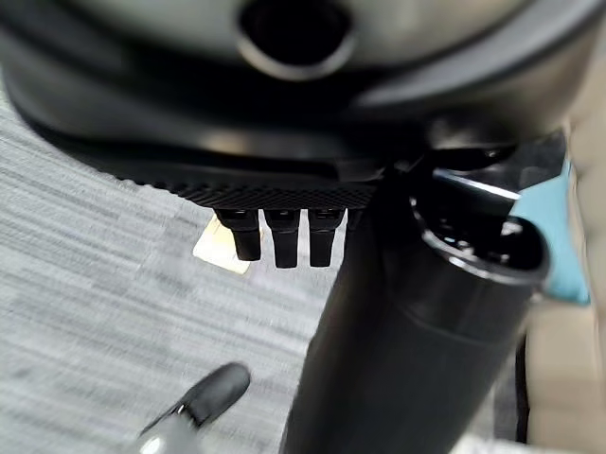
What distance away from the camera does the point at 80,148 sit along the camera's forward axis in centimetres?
5.9

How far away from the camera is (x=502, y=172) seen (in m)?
0.06

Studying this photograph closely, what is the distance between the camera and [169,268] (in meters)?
0.63

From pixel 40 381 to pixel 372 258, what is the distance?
751 mm

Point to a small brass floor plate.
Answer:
(219,253)

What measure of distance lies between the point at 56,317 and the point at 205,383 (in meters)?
0.34

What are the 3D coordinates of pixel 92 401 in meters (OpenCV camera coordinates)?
(-0.425, 0.310, 0.539)

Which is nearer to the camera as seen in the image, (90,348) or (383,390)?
(383,390)

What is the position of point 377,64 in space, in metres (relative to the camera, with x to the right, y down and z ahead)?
(0.010, -0.028, 0.046)

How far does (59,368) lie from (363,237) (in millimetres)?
732

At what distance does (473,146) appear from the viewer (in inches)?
2.22

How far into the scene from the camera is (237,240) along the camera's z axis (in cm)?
15.3

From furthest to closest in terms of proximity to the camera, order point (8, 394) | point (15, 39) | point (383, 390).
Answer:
point (8, 394), point (383, 390), point (15, 39)

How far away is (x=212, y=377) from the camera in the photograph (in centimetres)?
51.0

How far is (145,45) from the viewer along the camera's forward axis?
1.69 inches

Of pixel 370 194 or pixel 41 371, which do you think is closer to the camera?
pixel 370 194

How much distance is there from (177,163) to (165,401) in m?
0.67

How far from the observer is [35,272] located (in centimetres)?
57.3
